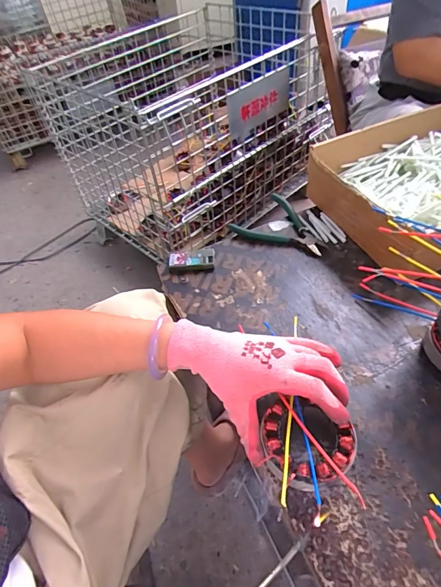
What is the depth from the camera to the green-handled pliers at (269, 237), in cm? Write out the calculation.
Edge pixels: (272, 193), (317, 256)
Physical size across the view ≈ 12.1 cm
Size in the image = √((317 − 272)² + (256 − 193)²) = 77 px
Focal length ≈ 380 px
Distance from the camera = focal length × physical size / size in the image = 380 × 12.1 / 77 = 59.7 cm
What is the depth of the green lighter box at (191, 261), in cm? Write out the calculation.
Edge pixels: (167, 262), (215, 258)
Physical size across the view ≈ 7.0 cm
Size in the image = √((215 − 167)² + (262 − 258)²) = 48 px
Distance from the camera = focal length × physical size / size in the image = 380 × 7.0 / 48 = 55.4 cm
